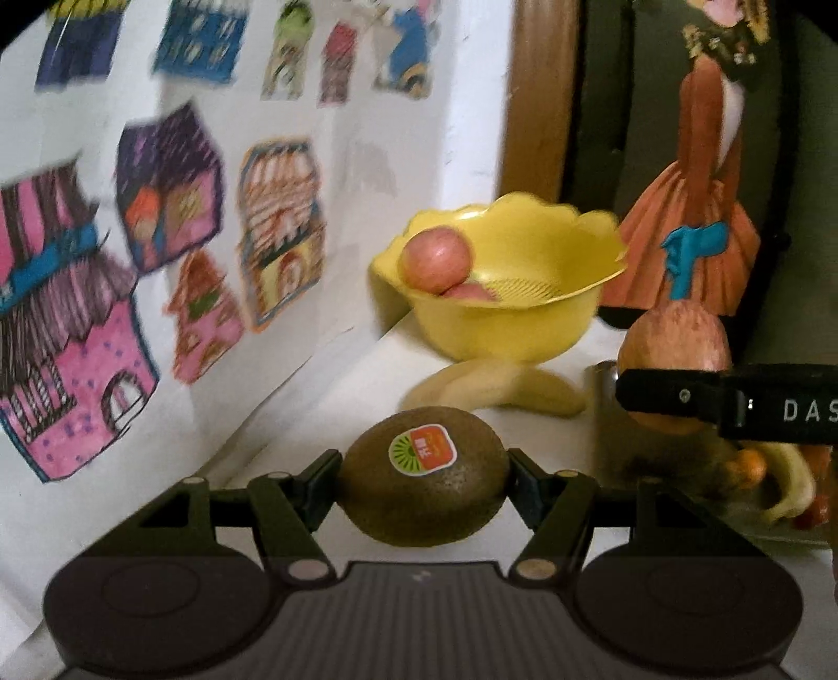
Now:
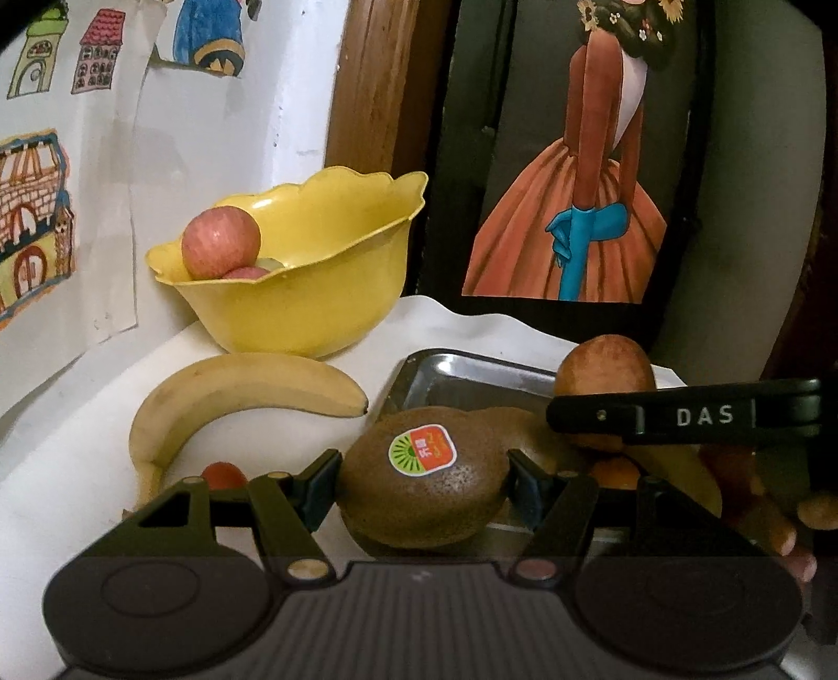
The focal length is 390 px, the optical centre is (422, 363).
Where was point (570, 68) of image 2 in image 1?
[680, 94]
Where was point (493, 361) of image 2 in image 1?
hidden
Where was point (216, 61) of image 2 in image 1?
[416, 84]
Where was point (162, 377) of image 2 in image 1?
[392, 377]
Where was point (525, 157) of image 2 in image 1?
[646, 178]
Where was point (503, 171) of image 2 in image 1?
[627, 191]
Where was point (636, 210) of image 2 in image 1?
[735, 228]
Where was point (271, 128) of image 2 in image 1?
[445, 146]
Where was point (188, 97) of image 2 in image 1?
[396, 116]
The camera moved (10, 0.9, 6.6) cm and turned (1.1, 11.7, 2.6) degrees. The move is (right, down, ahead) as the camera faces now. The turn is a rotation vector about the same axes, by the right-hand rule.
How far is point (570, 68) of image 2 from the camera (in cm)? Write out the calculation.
In image 1: (680, 94)
Lens distortion: too large to triangulate
Estimated depth ~ 54.2 cm
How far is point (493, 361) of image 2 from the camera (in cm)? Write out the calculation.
In image 1: hidden, so can't triangulate
Estimated depth ~ 30.8 cm
